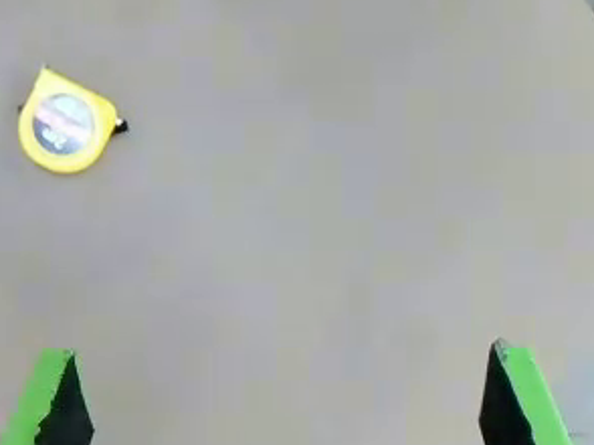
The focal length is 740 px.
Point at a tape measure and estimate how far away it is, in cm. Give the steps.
Pixel: (65, 124)
Edges: (23, 106), (103, 148)
Apparent size = sqrt((103 - 23)**2 + (148 - 106)**2) = 90 px
Real size ~ 5.9 cm
Distance from the camera = focal length * real size / apparent size = 740 * 5.9 / 90 = 48.5 cm
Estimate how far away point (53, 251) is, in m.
0.469
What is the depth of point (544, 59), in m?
0.584
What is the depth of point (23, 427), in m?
0.108
